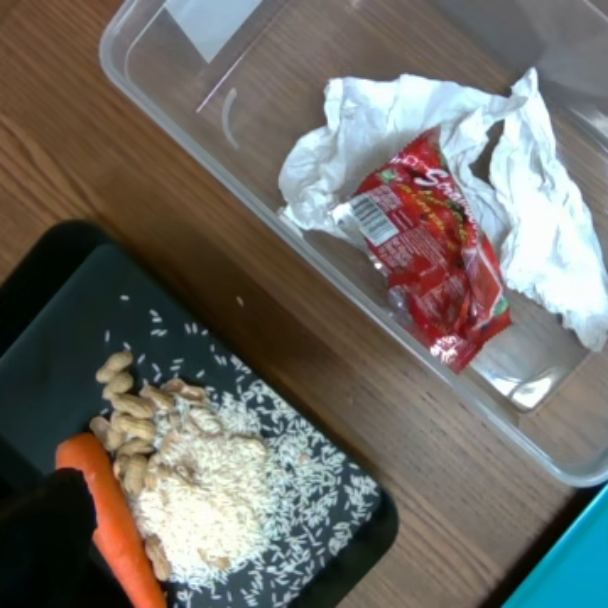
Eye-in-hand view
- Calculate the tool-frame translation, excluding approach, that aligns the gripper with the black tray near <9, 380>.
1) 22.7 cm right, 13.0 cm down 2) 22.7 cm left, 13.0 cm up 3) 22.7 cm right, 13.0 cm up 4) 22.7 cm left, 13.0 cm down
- 4)
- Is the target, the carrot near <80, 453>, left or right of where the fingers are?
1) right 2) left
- 2)
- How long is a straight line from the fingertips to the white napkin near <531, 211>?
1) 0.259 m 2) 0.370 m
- 1)
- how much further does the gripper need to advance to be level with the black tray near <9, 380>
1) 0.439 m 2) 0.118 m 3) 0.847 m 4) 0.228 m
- 4)
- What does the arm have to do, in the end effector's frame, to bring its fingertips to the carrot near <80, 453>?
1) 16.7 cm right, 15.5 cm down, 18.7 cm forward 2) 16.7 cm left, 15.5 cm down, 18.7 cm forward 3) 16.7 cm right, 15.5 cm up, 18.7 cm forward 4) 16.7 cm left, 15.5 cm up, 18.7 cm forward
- 2)
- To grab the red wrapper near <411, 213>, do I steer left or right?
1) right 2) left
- 1)
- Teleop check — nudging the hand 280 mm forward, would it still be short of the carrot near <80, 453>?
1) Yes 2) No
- 2)
